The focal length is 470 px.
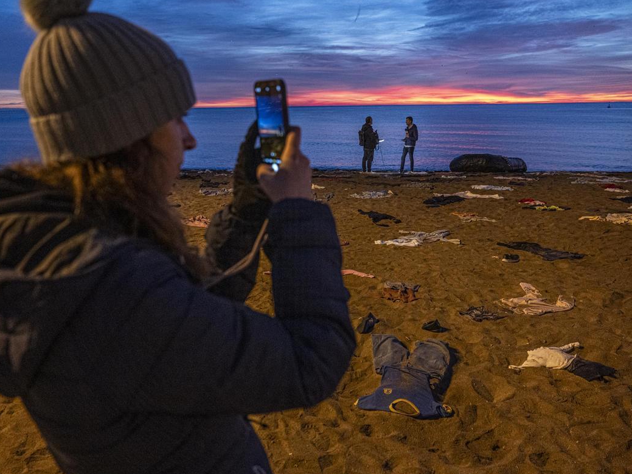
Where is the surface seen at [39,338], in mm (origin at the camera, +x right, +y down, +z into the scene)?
(-510, 188, 847)

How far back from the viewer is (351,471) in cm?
371

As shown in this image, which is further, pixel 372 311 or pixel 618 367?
pixel 372 311

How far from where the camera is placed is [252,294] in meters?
7.12

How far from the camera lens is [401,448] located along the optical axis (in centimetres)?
393

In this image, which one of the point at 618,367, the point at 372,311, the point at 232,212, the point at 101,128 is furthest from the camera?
the point at 372,311

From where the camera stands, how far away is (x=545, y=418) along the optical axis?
4.27 m

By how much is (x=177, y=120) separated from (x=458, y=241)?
887 centimetres

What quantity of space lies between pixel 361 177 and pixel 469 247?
34.6 feet

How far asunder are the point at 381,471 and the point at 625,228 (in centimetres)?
901

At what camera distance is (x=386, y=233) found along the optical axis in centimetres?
1036

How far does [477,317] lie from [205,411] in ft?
19.0

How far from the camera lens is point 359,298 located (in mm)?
6899

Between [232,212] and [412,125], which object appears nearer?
[232,212]

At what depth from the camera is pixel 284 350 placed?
3.18 feet

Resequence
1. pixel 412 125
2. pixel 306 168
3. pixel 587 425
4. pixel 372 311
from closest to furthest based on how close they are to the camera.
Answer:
pixel 306 168, pixel 587 425, pixel 372 311, pixel 412 125

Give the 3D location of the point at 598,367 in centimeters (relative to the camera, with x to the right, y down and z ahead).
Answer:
(289, 133, 491)

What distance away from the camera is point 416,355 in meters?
5.13

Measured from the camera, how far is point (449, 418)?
4306 mm

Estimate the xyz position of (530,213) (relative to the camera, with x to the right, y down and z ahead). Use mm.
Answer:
(5288, -569, 11771)

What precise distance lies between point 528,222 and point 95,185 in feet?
37.1

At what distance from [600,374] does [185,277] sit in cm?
512

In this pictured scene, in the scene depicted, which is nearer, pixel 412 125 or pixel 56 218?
pixel 56 218
